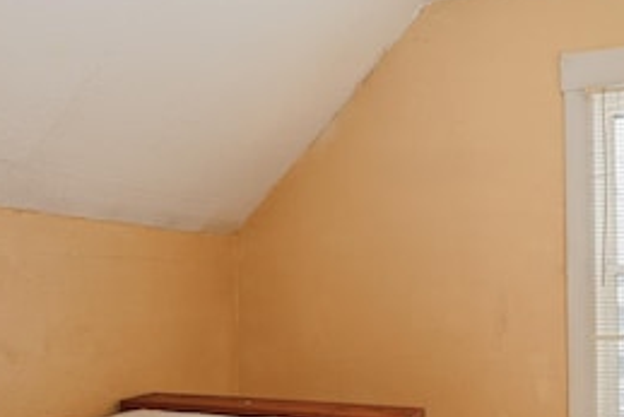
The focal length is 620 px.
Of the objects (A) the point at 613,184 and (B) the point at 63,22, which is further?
(A) the point at 613,184

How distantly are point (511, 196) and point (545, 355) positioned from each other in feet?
2.21

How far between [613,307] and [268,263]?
1.60 meters

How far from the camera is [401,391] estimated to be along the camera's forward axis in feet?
8.66

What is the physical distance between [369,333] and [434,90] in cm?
111

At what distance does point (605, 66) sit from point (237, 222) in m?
1.80

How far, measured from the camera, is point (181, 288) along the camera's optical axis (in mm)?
2889

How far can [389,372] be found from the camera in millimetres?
2679

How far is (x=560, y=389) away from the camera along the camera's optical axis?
232 cm

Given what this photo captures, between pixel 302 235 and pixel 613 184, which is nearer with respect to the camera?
pixel 613 184

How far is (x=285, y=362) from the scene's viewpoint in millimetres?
2963

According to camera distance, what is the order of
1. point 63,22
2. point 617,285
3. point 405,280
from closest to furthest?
1. point 63,22
2. point 617,285
3. point 405,280

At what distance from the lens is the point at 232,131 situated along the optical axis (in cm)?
262

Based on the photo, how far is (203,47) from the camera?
222 cm

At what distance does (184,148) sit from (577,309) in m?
1.64

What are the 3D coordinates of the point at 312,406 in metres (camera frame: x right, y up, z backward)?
(0.02, -0.69, -2.11)

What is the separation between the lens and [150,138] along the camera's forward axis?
2.38 m

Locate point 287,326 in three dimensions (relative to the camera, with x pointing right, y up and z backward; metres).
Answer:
(-0.09, -0.58, -2.98)

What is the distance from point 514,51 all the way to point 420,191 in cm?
70

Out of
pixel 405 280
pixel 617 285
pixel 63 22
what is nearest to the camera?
pixel 63 22

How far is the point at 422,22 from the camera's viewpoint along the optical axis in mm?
2812

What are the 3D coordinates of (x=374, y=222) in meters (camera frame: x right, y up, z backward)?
(0.31, -0.08, -2.81)
